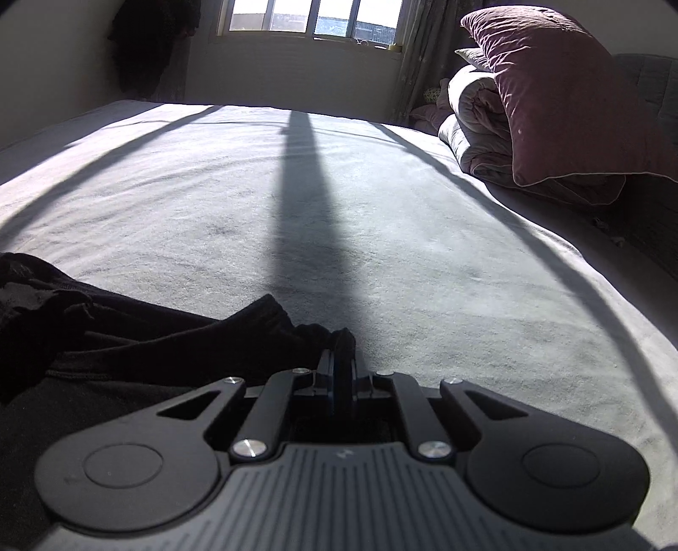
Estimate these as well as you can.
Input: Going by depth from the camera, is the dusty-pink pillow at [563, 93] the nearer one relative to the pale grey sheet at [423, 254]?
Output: Nope.
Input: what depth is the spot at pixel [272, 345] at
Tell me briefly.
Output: I'd estimate 0.141 metres.
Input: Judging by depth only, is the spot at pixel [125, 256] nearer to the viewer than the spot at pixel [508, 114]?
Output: Yep.
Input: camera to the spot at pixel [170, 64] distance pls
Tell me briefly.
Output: It's roughly 1.645 metres from the lens.
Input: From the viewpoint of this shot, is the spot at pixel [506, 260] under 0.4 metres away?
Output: Yep.
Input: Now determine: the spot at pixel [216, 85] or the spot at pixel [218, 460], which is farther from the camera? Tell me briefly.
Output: The more distant is the spot at pixel [216, 85].
